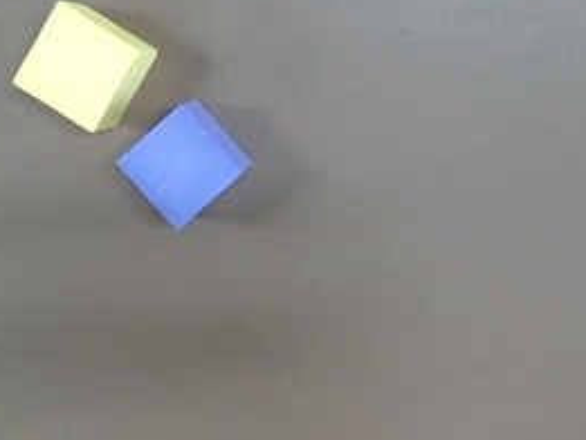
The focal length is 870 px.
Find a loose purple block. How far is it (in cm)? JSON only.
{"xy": [182, 162], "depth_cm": 56.7}
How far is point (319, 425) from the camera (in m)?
0.665
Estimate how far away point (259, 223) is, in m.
0.636
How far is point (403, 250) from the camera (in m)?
0.639
